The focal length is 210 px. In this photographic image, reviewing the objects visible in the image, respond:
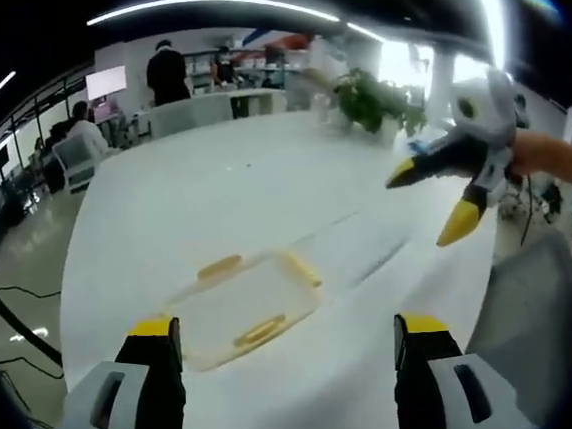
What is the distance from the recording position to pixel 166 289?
0.241 meters

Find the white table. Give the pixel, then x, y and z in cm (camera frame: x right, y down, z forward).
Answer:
(211,194), at (-15.6, -4.2, 42.6)

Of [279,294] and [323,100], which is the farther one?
[323,100]

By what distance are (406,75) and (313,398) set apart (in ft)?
8.786

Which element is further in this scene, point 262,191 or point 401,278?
point 262,191

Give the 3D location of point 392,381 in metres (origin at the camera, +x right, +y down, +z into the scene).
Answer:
(0.113, 0.177, 0.151)

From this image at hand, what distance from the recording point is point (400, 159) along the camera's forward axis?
63.9 cm

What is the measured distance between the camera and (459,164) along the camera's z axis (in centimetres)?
19.1

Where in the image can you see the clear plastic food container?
[244,310]

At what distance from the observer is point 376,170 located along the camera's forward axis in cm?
54.4

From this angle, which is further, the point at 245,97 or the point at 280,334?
the point at 245,97

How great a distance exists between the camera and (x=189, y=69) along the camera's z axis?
3.641 m

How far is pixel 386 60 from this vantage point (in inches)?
149.78

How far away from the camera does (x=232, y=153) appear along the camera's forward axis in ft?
2.020

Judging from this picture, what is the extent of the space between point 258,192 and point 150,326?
1.213 ft

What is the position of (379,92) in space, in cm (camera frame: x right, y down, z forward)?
(34.5, -45.5, 63.8)

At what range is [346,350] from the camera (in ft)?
0.618

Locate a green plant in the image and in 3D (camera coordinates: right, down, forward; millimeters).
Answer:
(371, 99), at (318, -433, 665)

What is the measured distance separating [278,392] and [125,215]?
439 millimetres

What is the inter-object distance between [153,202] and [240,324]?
0.343m
